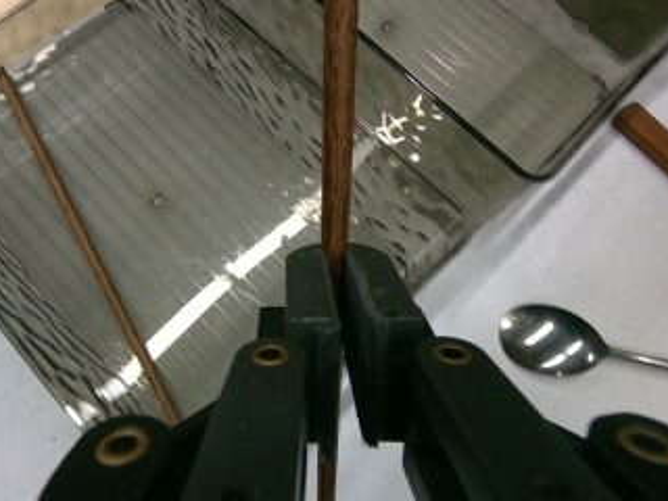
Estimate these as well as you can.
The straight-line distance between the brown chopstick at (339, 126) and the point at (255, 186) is 0.175 metres.
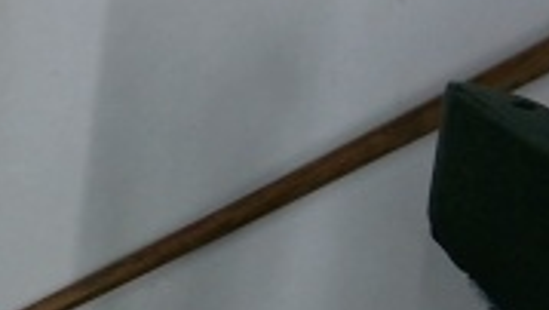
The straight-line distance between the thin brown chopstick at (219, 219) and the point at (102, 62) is 0.042 metres.
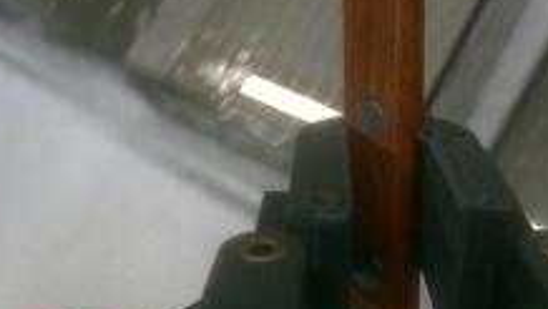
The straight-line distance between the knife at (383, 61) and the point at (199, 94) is 0.199 metres.
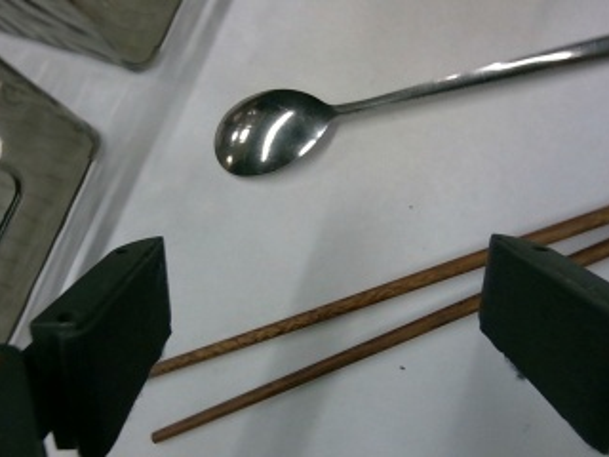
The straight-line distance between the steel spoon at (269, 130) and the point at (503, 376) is 0.133 metres.
